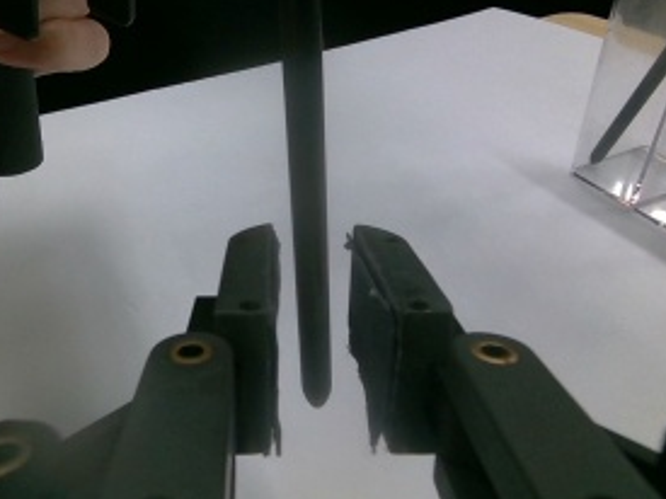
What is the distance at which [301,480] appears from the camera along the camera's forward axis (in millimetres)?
179

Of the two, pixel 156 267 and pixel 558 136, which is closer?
pixel 156 267

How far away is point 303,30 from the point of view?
8.3 cm

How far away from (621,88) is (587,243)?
0.245ft

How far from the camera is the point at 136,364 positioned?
219mm

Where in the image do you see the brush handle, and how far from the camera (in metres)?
(306, 216), 0.087 metres

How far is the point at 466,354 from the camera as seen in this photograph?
7.0cm

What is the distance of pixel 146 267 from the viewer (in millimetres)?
268

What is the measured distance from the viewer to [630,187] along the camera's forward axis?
0.278 m

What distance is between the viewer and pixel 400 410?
0.077 meters

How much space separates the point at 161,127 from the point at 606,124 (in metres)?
0.296

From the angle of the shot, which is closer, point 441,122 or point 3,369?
point 3,369

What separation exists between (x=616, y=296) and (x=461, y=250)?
0.218ft

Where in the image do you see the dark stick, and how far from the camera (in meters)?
(659, 73), 0.244 meters

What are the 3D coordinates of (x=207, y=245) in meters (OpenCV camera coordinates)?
(-0.068, -0.002, 0.278)

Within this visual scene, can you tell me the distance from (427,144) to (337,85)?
0.118m

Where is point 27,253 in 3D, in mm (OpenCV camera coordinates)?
(-174, 2, 281)

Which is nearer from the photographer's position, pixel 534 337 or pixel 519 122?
pixel 534 337

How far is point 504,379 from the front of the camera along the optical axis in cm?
6.6
